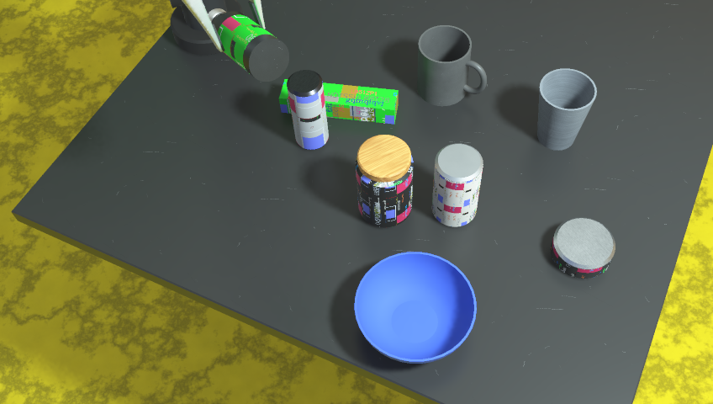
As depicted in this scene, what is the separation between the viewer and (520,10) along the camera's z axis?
1423 mm

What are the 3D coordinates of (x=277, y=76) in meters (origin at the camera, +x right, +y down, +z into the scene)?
(-0.087, -0.139, 0.884)

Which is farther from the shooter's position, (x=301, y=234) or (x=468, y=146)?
(x=301, y=234)

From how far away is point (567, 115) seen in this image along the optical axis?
1.16 meters

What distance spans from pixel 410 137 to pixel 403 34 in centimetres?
23.0

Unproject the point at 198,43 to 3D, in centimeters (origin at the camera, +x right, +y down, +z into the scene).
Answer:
(-27.2, -27.2, 136.7)

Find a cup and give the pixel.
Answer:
[564, 94]

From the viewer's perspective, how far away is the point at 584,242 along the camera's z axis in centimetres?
111.1

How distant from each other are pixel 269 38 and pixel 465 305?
17.67 inches

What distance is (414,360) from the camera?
100.3 centimetres

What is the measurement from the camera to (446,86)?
49.87 inches

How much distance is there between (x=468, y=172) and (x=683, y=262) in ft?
3.55

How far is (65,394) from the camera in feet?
5.94

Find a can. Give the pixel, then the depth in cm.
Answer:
(583, 247), 110.7 cm

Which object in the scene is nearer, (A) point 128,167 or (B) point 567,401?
(B) point 567,401

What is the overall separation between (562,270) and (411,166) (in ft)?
0.85

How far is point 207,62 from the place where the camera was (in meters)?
1.38

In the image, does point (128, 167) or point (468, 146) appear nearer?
point (468, 146)

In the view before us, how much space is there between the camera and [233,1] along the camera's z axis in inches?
55.81
